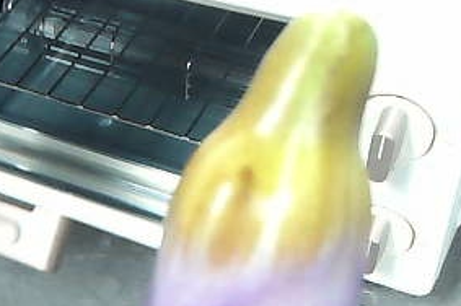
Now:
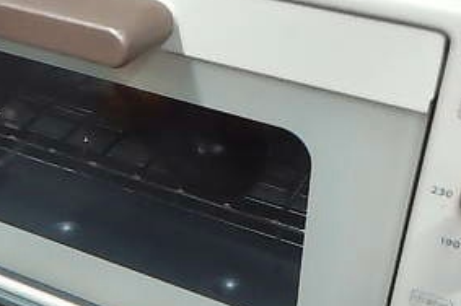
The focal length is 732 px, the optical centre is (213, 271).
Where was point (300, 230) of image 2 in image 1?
hidden
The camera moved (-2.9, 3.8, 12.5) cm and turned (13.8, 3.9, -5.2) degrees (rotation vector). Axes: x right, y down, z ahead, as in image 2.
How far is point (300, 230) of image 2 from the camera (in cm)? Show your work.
Match in image 1: hidden, so can't triangulate
Depth by eye ≈ 25.2 cm
